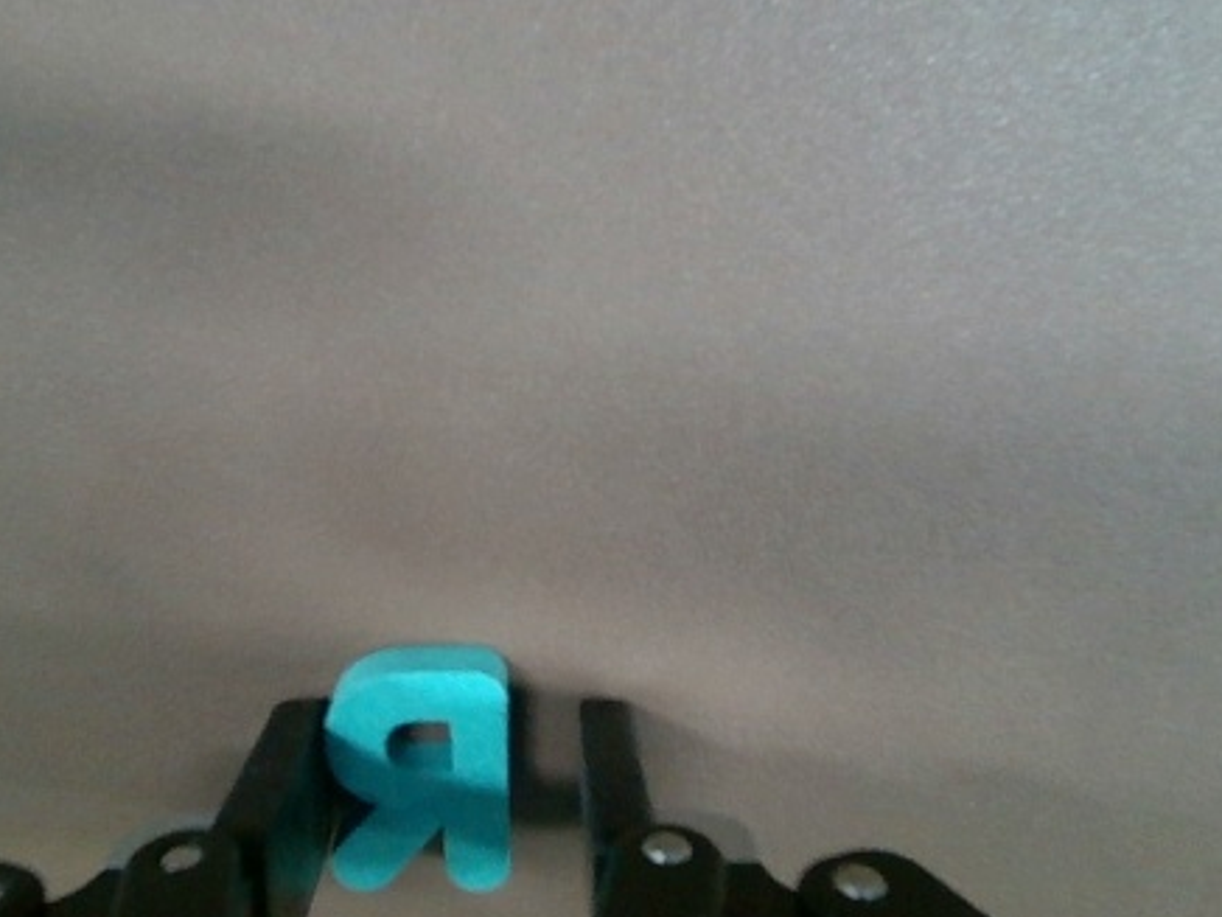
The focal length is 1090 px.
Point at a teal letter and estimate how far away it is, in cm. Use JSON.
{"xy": [416, 719], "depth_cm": 14.6}
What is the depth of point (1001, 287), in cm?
14.3
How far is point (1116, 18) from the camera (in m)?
0.135
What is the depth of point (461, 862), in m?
0.150
